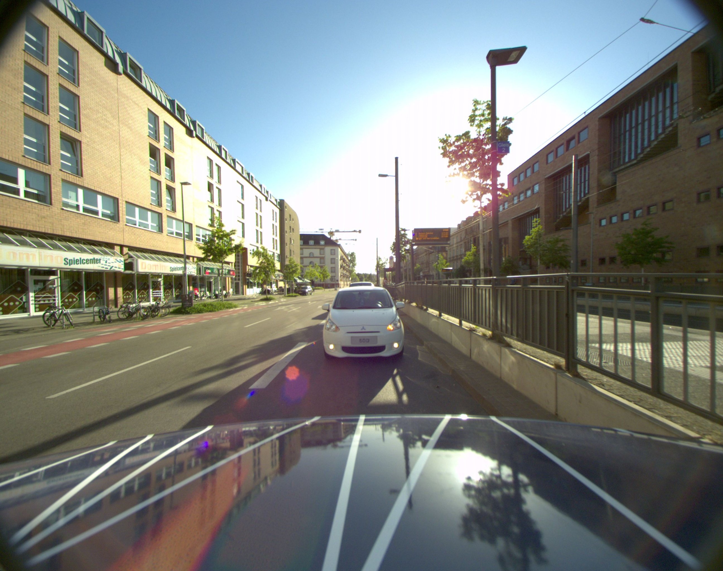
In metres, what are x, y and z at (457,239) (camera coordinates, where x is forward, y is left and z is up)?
(73.74, -27.37, 14.24)

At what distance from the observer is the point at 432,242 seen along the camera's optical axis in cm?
1136

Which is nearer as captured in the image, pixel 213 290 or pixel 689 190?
pixel 689 190

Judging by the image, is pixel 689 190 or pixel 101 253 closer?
pixel 101 253

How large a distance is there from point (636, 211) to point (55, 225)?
46.0 meters

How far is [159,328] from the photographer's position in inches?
447

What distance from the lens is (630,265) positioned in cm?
2366

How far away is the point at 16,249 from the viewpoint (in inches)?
489

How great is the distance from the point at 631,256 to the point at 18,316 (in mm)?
42124

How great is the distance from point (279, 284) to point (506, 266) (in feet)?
142

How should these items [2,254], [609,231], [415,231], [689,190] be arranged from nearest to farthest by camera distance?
[415,231]
[2,254]
[689,190]
[609,231]

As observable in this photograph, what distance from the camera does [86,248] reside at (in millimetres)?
16140

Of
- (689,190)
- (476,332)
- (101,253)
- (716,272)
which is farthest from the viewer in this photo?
(689,190)

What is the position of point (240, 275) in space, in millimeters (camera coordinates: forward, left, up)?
(37818, 18230, 1881)

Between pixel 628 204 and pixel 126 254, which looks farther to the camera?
pixel 628 204

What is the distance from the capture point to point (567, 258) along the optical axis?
32.2 meters

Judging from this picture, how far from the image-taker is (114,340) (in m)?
8.74

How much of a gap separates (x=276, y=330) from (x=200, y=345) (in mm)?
2531

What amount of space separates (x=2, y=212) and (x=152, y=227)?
33.0ft

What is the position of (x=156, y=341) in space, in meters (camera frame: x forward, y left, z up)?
(8.46, 6.87, -1.77)

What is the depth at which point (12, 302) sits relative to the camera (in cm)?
1325

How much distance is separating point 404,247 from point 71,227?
21.3 metres

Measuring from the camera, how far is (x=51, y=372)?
5.47 m
